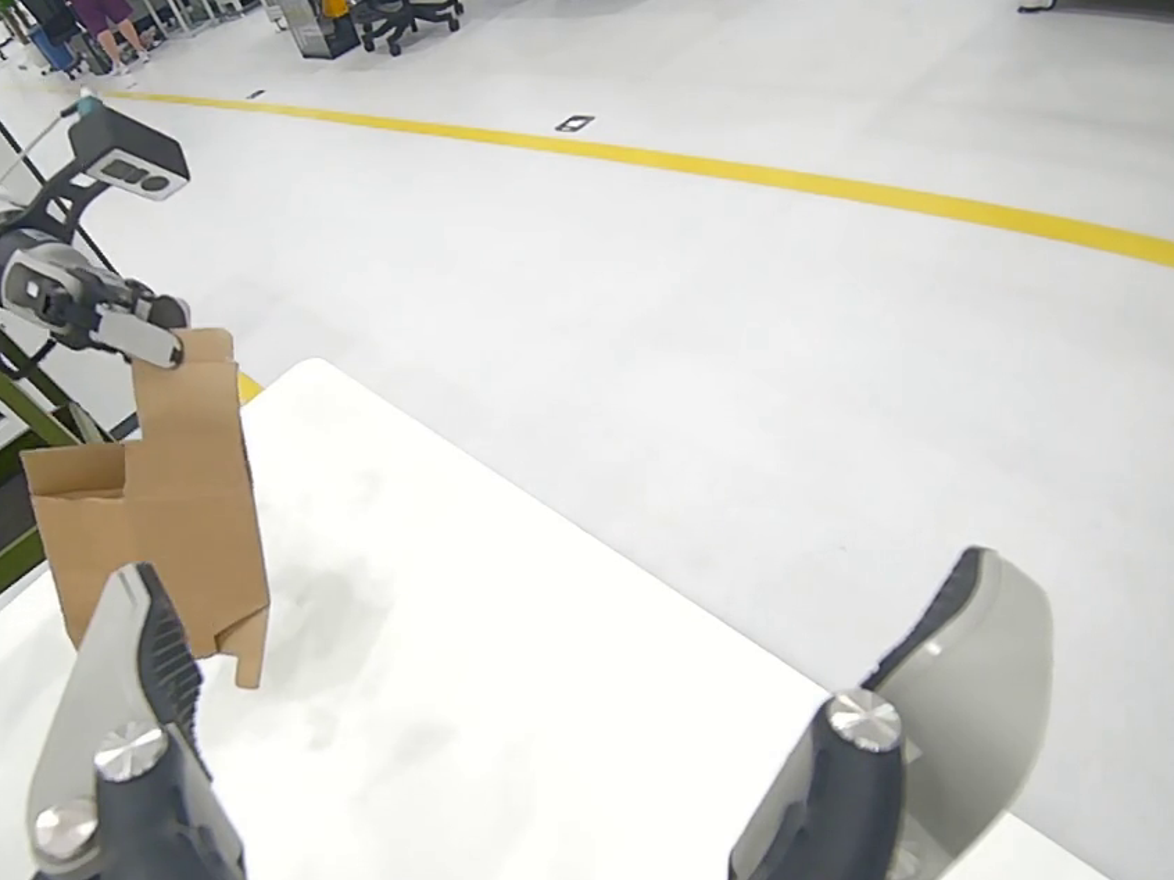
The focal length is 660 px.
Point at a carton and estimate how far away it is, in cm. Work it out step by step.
Position in the image: (172, 511)
Edges: (40, 533), (255, 503)
Apparent span = sqrt((255 - 40)**2 + (533 - 503)**2) = 217 px
True span ~ 13.6 cm
Depth = focal length * true span / apparent span = 660 * 13.6 / 217 = 41.4 cm
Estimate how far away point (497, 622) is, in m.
0.530
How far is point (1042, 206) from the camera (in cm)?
157.1
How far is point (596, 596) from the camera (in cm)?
51.9
